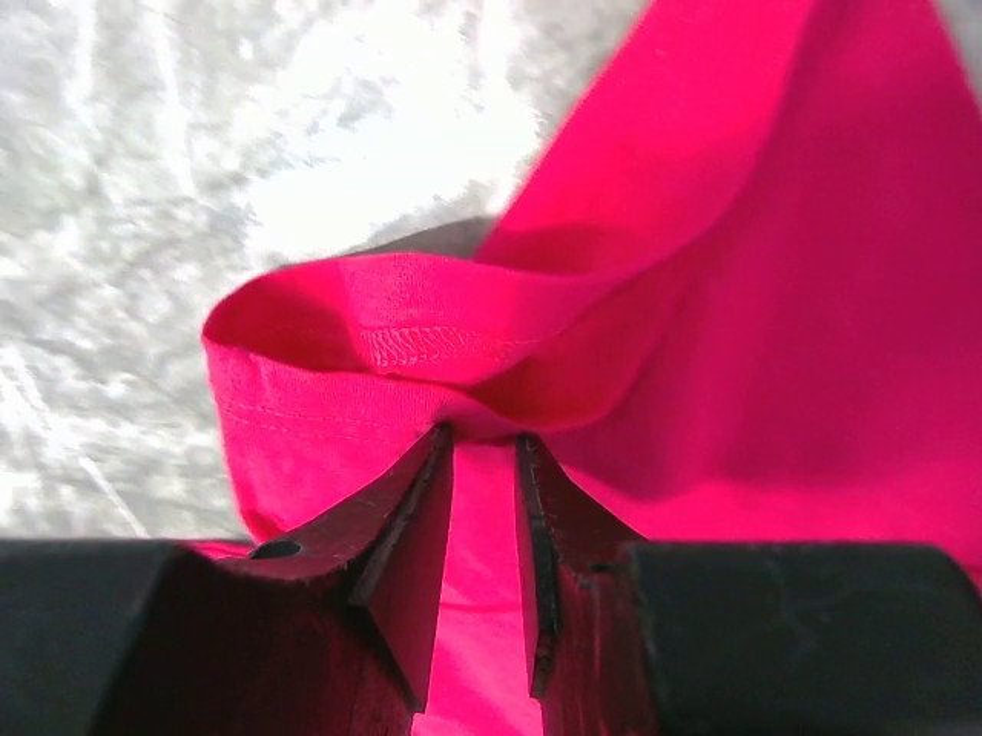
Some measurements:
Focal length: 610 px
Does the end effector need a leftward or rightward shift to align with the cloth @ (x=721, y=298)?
Right
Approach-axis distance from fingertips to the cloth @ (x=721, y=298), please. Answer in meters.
Approx. 0.007 meters
